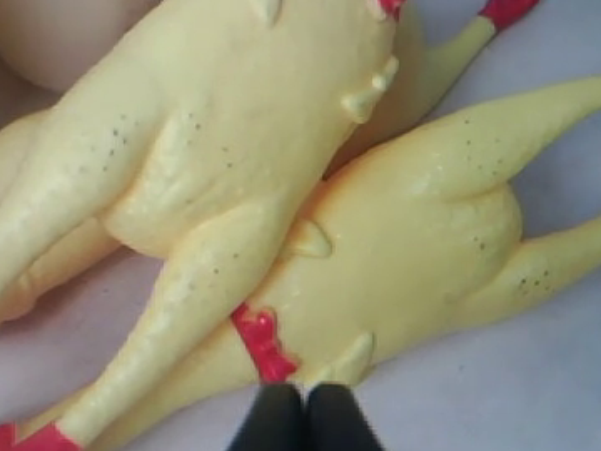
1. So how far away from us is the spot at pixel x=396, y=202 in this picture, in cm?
30.2 centimeters
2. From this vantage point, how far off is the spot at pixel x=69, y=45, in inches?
13.7 inches
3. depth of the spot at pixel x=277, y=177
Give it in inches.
10.6 inches
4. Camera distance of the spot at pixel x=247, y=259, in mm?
268 millimeters
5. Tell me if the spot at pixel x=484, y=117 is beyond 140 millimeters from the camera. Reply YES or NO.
YES
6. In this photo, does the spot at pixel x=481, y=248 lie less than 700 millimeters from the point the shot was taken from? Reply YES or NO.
YES
